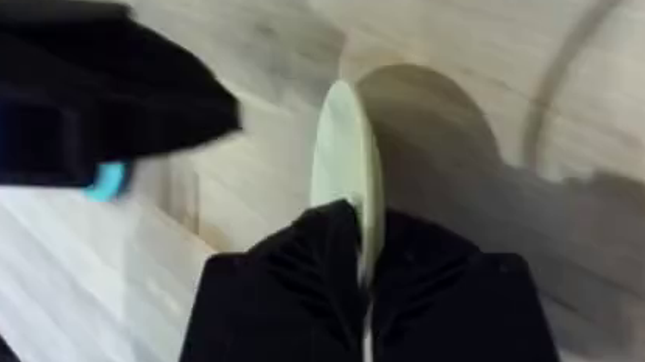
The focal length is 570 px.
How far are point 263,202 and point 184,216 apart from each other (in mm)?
84

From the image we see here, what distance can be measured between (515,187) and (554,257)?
0.029 meters

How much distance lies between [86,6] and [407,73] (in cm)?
13.0

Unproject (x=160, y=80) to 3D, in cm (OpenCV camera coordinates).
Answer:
(-5.8, -3.7, 21.0)

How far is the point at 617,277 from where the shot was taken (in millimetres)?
190

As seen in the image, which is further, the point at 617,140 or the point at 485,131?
the point at 485,131

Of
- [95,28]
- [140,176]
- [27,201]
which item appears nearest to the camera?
[95,28]

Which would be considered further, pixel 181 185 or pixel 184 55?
pixel 181 185

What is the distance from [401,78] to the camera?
0.759ft

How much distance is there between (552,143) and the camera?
19.4cm

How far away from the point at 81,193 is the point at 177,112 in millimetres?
309

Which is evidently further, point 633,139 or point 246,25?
point 246,25

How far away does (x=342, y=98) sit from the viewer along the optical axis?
0.663 feet

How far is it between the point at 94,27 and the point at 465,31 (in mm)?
140

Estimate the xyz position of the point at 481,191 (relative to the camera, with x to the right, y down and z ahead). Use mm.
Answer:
(62, 4, 219)

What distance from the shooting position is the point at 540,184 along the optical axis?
0.660ft

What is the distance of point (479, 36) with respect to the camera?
0.203 metres

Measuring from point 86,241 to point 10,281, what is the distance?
242 mm

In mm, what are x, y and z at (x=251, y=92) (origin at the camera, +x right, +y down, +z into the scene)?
(-37, -46, 299)

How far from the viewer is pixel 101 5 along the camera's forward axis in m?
0.235

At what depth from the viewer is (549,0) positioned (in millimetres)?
182

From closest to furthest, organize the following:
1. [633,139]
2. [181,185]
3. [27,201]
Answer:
[633,139]
[181,185]
[27,201]

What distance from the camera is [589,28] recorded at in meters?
0.176
